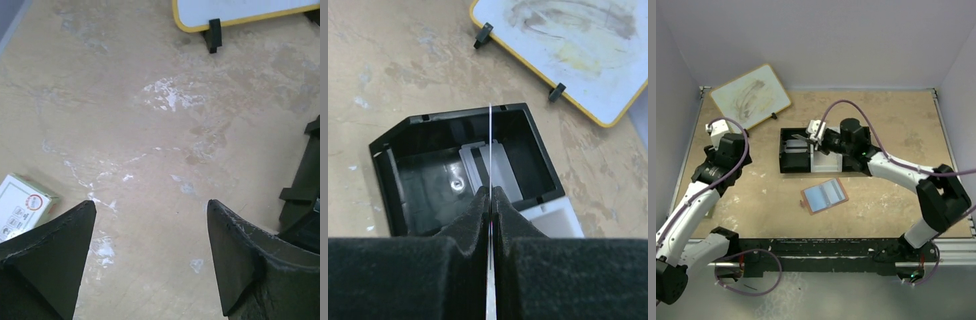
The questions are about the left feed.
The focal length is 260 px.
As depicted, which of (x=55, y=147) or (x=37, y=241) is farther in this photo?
(x=55, y=147)

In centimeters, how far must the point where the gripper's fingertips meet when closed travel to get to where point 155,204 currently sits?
16.9

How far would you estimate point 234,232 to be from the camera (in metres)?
0.094

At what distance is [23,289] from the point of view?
7.1 centimetres

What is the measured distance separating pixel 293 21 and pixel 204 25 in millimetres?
136

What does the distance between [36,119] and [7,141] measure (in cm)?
4.4

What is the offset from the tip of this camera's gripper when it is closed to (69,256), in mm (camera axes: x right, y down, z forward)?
(-31, 13, -43)

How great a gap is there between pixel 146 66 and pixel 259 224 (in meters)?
0.245

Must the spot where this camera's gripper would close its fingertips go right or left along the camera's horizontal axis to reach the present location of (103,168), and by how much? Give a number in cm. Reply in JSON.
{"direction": "left", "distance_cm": 6.3}

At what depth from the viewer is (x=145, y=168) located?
1.050 feet

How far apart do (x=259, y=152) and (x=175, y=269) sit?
177 millimetres

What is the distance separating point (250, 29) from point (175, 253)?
0.306 metres

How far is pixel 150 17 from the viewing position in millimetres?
344

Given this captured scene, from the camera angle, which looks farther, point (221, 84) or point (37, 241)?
point (221, 84)

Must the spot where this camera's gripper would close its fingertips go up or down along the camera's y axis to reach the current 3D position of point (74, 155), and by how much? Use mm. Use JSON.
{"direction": "up", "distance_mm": 32}

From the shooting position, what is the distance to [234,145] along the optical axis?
0.325 meters

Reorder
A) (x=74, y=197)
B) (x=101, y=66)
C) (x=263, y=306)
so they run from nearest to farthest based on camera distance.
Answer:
(x=263, y=306), (x=74, y=197), (x=101, y=66)

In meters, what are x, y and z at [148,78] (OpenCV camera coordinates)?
(-0.014, -0.105, 0.334)

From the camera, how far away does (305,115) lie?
331mm

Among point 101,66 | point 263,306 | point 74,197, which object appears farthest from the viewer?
point 101,66

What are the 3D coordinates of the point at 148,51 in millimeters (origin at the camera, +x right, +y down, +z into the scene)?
(-15, -141, 338)

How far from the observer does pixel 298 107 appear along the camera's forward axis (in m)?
0.332

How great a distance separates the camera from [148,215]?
313 millimetres

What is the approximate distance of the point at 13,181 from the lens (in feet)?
0.923

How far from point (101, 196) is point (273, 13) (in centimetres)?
30.8

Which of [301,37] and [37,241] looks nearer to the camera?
[37,241]

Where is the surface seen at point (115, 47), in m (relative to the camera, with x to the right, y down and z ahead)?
(-0.058, -0.146, 0.338)
